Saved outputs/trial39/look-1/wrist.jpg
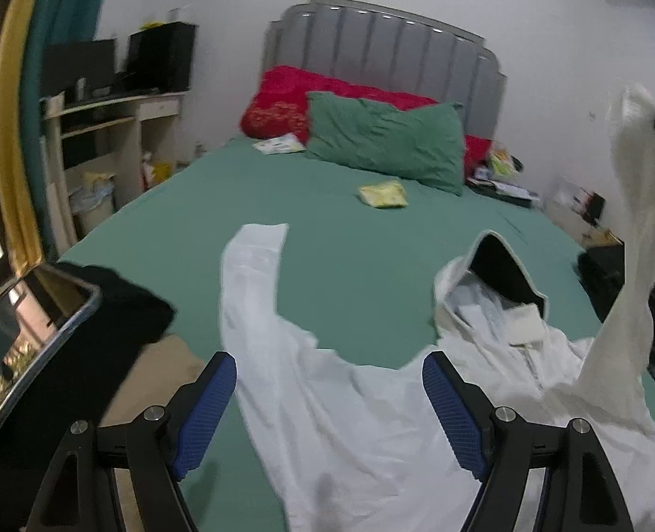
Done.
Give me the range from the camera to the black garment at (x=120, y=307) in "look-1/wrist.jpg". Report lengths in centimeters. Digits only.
18.9
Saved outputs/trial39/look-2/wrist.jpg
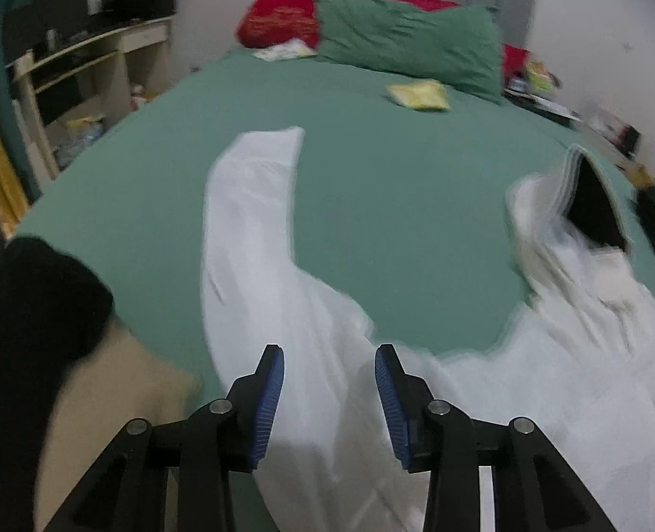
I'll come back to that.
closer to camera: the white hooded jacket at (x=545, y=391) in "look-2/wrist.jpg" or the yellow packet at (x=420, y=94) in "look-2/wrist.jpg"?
white hooded jacket
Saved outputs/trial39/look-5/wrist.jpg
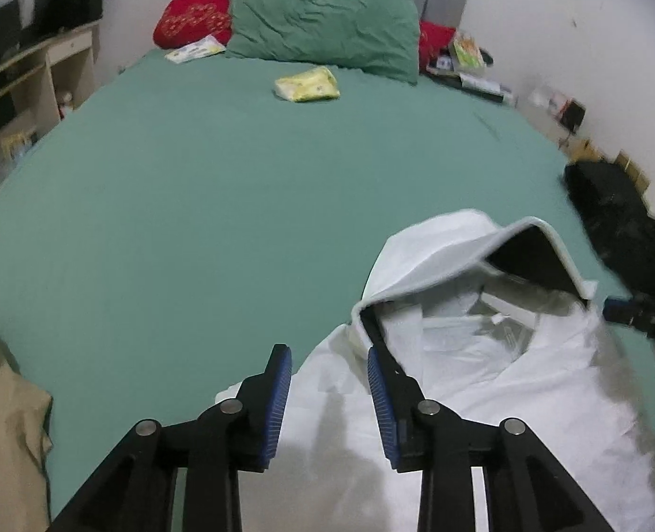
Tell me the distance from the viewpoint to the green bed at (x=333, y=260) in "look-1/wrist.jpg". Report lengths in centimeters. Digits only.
46.1
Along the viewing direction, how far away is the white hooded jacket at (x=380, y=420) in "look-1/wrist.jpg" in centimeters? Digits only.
22.9
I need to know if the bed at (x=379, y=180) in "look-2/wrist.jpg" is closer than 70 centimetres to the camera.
yep
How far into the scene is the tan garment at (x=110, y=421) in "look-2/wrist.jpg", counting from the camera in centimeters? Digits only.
8.6
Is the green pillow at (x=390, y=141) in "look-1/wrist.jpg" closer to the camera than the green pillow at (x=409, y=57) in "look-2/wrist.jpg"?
nope
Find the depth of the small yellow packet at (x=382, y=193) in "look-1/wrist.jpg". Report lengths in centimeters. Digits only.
71.3
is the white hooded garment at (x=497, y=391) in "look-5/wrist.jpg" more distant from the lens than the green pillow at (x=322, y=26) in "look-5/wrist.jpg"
nope
